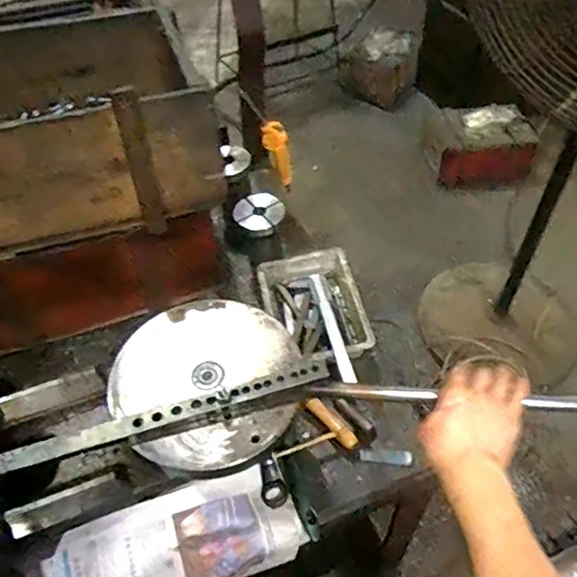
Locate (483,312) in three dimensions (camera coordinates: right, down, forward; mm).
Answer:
(586, 71, 1640)

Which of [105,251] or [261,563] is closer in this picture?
[261,563]

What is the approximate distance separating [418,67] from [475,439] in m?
2.307

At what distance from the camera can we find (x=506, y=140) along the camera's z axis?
2.040 m

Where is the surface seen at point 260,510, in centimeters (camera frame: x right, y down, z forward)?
(-2.9, 23.9, 60.5)

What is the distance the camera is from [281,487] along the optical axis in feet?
2.033

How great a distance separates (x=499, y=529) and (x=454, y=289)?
1.411 m

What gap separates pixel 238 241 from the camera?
905mm

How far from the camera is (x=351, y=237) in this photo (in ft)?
7.159

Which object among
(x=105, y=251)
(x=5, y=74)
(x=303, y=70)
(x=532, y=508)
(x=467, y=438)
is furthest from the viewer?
(x=303, y=70)

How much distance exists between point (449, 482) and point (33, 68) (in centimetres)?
74.4

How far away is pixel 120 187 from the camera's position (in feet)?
2.028

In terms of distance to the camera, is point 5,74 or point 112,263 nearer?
point 112,263

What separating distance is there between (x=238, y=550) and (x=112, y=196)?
40.0 cm

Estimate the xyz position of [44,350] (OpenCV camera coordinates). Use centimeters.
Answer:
(-32.4, 8.3, 76.3)

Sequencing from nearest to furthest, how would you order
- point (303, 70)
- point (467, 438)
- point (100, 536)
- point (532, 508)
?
point (467, 438) → point (100, 536) → point (532, 508) → point (303, 70)

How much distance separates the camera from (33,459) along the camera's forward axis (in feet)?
1.680

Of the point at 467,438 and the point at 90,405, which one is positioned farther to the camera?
the point at 90,405

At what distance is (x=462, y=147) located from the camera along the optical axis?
2111mm

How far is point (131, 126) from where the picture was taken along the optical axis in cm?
56.7

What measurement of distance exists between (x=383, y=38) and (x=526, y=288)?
1.373 m

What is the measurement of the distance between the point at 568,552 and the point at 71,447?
0.538 m

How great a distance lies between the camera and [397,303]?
170.5cm
